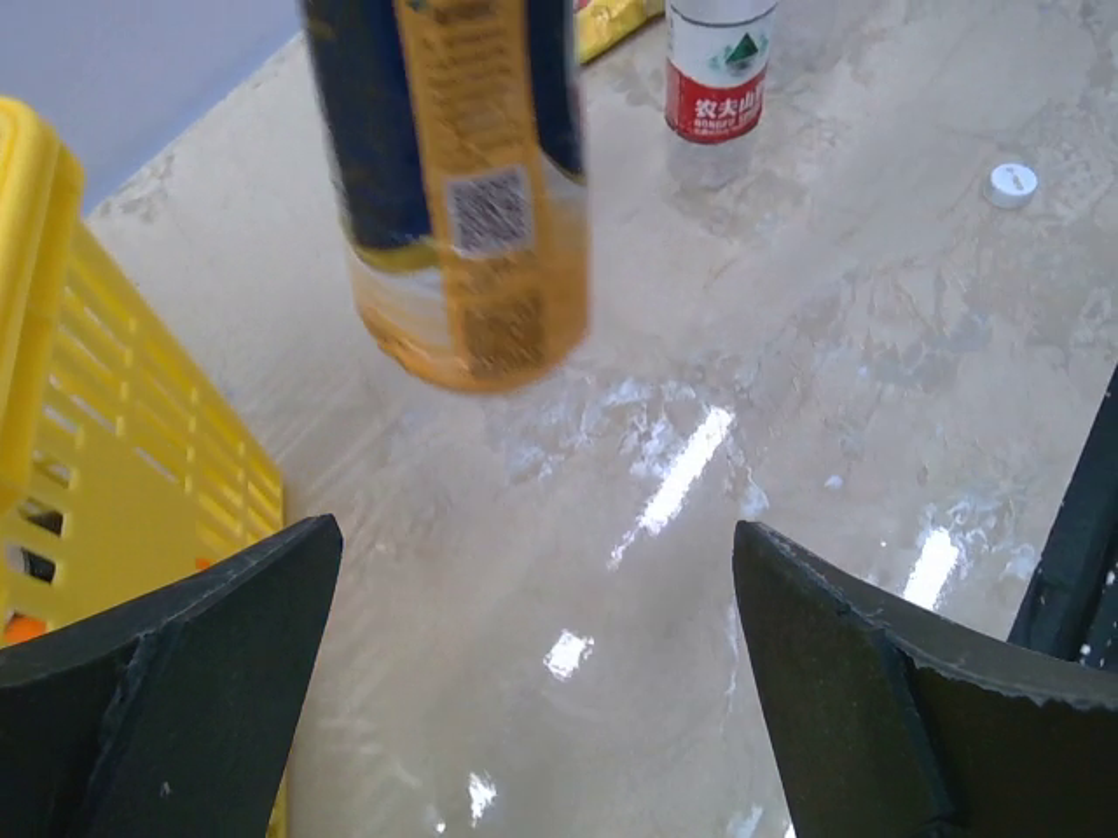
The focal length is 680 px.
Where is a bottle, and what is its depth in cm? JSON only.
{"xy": [448, 96], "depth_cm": 13.5}
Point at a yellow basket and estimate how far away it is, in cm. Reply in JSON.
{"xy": [137, 480], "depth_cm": 25.1}
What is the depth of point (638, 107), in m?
0.533
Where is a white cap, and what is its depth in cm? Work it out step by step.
Position in the image: (1010, 184)
Endpoints: (991, 176), (1030, 196)
Size in pixels = sqrt((1030 - 991)^2 + (196 - 176)^2) = 44 px
Real size: about 2.8 cm
Distance from the camera = focal length * real size / size in pixels = 680 * 2.8 / 44 = 43.3 cm
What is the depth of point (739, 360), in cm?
42.5
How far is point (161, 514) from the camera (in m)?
0.264
